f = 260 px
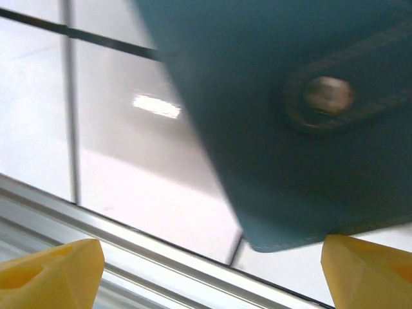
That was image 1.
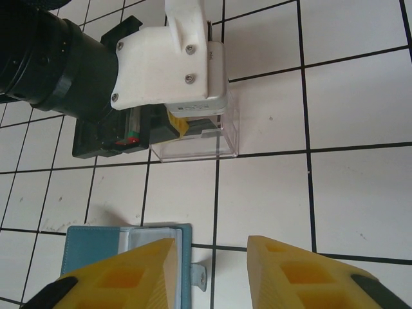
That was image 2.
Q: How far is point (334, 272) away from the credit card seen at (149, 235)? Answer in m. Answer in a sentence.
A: That's roughly 0.256m.
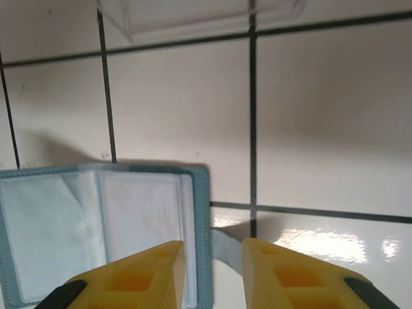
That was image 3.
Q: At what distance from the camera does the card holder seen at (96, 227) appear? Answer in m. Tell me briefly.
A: 0.201m or so.
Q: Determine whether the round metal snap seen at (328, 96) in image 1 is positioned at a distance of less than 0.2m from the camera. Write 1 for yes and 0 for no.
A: 1
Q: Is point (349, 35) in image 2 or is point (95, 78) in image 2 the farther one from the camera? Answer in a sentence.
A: Point (349, 35) in image 2 is farther.
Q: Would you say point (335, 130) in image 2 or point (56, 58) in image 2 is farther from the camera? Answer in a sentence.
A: Point (335, 130) in image 2, it's more distant.
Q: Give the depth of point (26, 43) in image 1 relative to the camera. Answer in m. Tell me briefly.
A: Roughly 0.117m from the viewpoint.
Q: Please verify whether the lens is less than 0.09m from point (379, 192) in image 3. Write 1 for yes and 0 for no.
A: 0
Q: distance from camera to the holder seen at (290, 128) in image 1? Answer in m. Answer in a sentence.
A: It's roughly 0.094m from the lens.
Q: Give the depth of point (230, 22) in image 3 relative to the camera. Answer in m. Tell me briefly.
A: 0.144m from the camera.
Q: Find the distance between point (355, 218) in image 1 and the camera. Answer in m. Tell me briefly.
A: Roughly 0.098m.
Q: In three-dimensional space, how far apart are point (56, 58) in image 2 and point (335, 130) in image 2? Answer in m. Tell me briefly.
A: Straight line: 0.244m.
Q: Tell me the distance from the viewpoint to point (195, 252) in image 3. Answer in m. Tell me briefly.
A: Looks like 0.173m.
